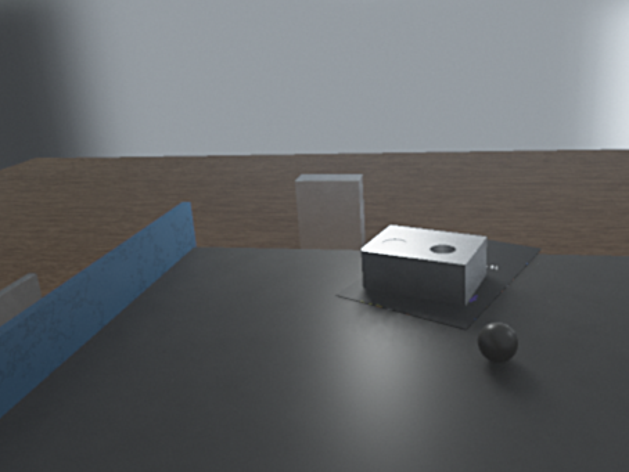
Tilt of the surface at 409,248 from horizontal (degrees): 3°
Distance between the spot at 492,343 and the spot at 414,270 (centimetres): 24.6 centimetres
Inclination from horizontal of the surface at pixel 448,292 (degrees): 90°
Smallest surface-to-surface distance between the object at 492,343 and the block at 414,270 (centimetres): 14.0 centimetres
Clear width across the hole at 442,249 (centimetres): 4.9 centimetres
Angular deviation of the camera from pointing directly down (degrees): 70°
